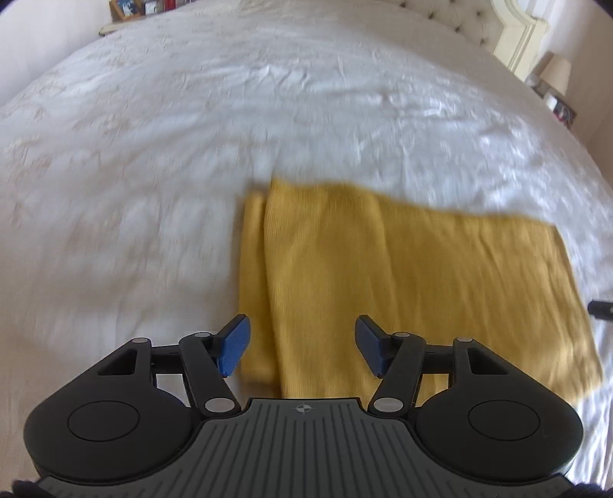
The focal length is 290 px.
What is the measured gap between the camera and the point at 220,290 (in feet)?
0.620

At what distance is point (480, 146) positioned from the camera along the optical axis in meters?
0.386

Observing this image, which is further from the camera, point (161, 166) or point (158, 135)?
point (158, 135)

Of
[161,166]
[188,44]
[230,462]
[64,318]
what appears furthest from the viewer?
[188,44]

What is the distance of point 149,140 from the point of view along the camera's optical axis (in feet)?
0.852

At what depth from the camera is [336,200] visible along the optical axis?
0.817 feet

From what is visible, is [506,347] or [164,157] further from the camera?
[164,157]

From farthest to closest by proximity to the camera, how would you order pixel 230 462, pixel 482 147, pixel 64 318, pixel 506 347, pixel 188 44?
1. pixel 188 44
2. pixel 482 147
3. pixel 506 347
4. pixel 64 318
5. pixel 230 462

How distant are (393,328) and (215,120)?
0.283 meters

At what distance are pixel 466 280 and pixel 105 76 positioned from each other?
2.085 feet

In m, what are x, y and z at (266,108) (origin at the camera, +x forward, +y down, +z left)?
(0.320, -0.183, 0.046)

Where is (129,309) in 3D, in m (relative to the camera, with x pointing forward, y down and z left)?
(0.166, 0.037, 0.118)

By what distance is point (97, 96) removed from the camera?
0.317 metres

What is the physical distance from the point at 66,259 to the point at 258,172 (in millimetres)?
188

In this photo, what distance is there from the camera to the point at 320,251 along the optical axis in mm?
218

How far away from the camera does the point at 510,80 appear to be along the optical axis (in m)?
0.800

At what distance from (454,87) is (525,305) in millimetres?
629

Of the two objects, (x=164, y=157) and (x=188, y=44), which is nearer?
(x=164, y=157)

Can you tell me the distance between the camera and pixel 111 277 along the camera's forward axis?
0.172m

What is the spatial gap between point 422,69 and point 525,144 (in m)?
0.337

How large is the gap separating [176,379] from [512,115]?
926mm

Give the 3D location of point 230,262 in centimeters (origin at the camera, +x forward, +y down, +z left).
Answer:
(20.1, 0.6, 5.2)

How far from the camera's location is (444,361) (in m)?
0.087
